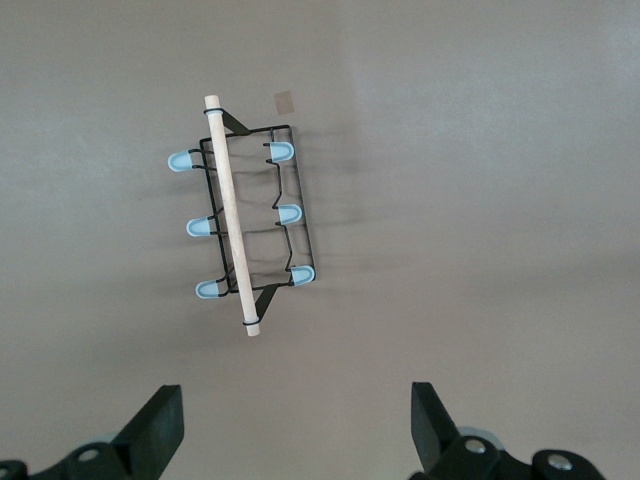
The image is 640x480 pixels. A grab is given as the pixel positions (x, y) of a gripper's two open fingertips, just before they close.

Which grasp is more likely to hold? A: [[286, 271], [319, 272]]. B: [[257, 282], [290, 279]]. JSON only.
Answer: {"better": "A", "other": "finger_hits_object"}

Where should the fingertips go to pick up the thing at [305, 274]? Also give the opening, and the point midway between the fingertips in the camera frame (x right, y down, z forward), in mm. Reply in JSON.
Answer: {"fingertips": [[301, 257], [303, 287]], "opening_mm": 46, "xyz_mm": [-30, 41, 568]}

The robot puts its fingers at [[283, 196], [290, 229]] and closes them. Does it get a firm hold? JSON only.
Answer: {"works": true}

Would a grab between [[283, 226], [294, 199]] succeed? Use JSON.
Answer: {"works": true}

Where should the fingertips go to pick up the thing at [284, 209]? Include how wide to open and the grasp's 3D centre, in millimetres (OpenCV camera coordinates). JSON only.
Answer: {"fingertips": [[285, 196], [294, 227]], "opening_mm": 47, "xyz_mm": [-48, -46, 561]}

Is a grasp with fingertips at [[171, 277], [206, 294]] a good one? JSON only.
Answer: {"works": false, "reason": "finger_hits_object"}

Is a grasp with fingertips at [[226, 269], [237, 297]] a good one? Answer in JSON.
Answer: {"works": false, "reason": "misses"}

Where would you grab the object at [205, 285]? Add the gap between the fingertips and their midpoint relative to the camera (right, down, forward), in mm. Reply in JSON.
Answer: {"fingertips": [[206, 273], [215, 302]], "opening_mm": 45, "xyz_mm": [-168, 66, 580]}

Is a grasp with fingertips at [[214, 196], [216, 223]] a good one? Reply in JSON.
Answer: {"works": false, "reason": "finger_hits_object"}

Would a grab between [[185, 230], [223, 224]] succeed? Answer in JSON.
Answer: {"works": true}

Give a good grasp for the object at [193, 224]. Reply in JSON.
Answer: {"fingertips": [[202, 209], [205, 240]]}

